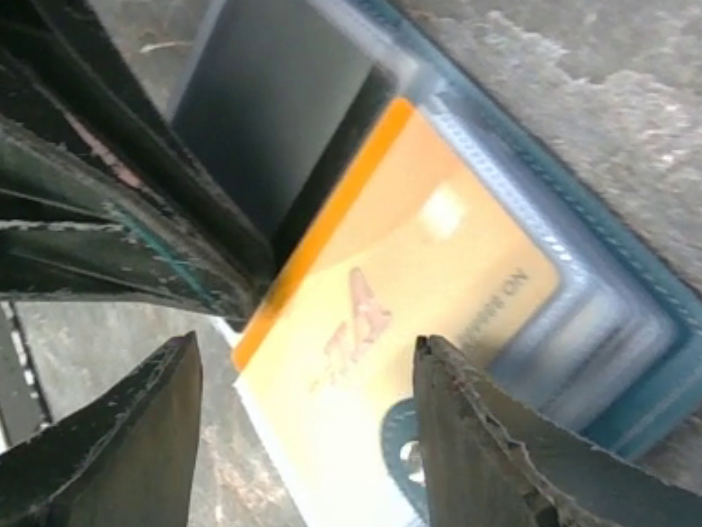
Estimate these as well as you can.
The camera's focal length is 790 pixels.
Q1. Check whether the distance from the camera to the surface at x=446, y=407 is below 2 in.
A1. No.

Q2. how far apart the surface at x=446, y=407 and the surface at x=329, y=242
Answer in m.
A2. 0.075 m.

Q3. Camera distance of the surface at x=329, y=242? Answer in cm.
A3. 17.9 cm.

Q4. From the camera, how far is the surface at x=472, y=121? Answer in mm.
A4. 159 mm.

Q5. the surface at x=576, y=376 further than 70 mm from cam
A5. Yes.

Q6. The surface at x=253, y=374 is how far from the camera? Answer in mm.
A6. 199 mm.

